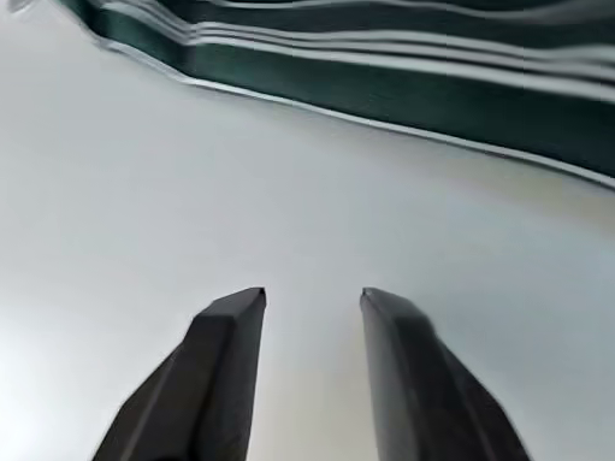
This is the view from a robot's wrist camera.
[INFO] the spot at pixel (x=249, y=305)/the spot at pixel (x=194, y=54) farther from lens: the spot at pixel (x=194, y=54)
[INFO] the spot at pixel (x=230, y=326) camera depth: 7 centimetres
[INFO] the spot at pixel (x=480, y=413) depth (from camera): 6 centimetres
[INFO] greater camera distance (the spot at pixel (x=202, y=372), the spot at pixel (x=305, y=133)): the spot at pixel (x=305, y=133)
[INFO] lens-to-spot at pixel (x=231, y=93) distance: 16 centimetres
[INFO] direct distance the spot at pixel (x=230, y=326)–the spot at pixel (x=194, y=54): 15 centimetres
